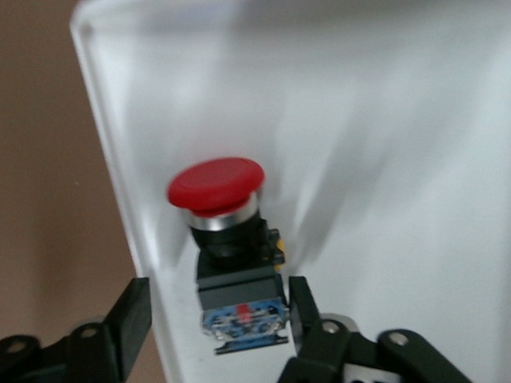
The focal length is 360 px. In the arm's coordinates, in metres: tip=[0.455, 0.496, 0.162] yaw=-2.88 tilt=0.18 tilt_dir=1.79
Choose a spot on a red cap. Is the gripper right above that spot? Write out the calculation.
Red cap: at (216, 187)
Where the gripper would land: (220, 267)
Error right in the image ~ -0.001 m
Error up in the image ~ 0.042 m
Image right, in the arm's axes = (cos(yaw), sin(yaw)) = (cos(-2.88), sin(-2.88)) = (-0.966, -0.259)
Image up, in the arm's axes = (-sin(yaw), cos(yaw)) = (0.259, -0.966)
Move = error right * image right + error up * image up = -0.001 * (-0.966, -0.259) + 0.042 * (0.259, -0.966) = (0.012, -0.040) m
Goal = tip + move = (0.455, 0.496) + (0.012, -0.040) = (0.467, 0.456) m
Distance to move = sqrt(0.012**2 + (-0.040)**2) = 0.042 m
Lined up (within 0.02 m)? 0.042 >= 0.02, so no
